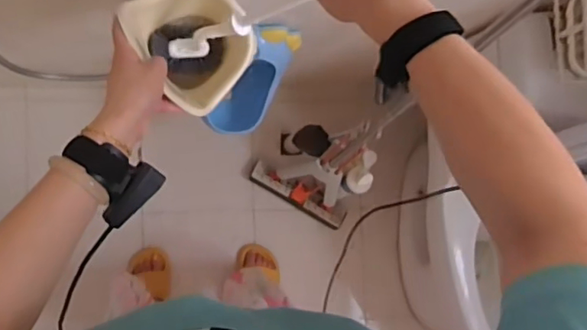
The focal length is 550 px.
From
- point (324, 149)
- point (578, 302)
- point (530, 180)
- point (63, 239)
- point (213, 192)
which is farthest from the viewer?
point (213, 192)

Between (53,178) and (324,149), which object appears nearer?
(53,178)

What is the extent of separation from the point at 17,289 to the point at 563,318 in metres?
0.368

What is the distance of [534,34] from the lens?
96.0cm

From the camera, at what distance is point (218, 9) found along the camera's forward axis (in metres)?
0.715

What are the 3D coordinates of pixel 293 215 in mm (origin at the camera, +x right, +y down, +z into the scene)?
(-7, 129, 1419)

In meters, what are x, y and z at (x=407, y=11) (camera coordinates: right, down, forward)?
(0.086, -0.120, 0.457)

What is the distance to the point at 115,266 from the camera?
1324mm

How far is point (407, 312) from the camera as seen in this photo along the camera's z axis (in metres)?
1.475

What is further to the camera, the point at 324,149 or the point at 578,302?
the point at 324,149

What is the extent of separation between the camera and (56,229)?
1.451ft

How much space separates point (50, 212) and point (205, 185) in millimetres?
962

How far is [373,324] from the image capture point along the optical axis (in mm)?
1486

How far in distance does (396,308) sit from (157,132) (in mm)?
768

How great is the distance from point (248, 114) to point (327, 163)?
0.764 feet

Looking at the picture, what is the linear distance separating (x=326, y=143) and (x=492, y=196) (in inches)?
34.91

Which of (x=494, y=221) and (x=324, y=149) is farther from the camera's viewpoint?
(x=324, y=149)

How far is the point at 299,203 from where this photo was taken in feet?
4.609

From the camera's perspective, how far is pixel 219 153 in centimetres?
139.6

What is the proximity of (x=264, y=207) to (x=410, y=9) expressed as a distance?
1.002m

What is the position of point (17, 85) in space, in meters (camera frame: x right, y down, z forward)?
(-0.669, -0.194, 1.272)

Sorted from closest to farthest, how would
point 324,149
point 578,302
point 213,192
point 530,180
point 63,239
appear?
1. point 578,302
2. point 530,180
3. point 63,239
4. point 324,149
5. point 213,192

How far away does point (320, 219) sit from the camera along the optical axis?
4.658 feet
